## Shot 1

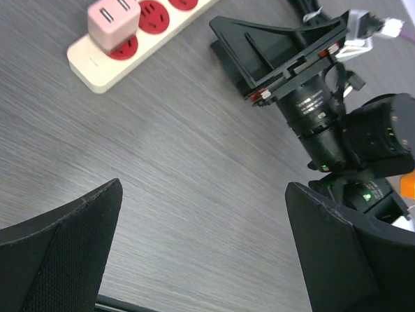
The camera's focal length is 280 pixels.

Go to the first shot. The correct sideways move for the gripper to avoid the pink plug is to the right.
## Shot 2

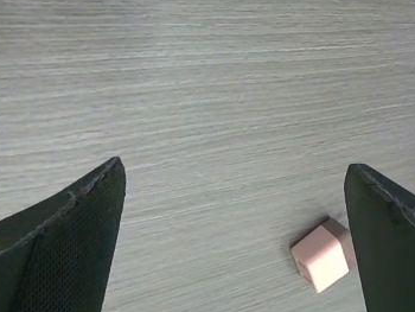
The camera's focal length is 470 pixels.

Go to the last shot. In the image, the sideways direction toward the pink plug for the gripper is right.
